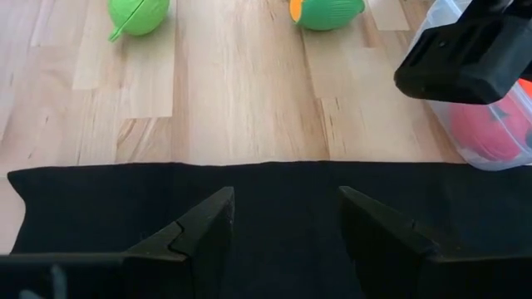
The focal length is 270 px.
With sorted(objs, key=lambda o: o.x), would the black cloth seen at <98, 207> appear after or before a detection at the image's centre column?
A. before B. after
A. before
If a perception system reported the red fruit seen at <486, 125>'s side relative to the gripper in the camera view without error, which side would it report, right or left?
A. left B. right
B. right
